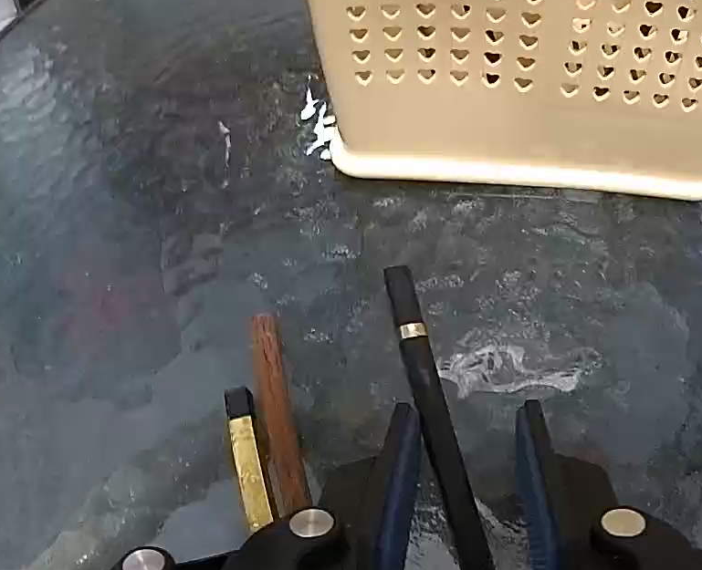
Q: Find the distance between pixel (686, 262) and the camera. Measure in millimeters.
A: roughly 147 millimeters
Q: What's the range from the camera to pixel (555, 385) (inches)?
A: roughly 5.3 inches
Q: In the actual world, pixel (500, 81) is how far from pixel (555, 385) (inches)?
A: roughly 3.3 inches
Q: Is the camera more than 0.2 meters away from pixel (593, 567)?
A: no
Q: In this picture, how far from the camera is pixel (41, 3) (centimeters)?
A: roughly 34.2 centimeters
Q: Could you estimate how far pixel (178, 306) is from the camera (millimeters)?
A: roughly 165 millimeters
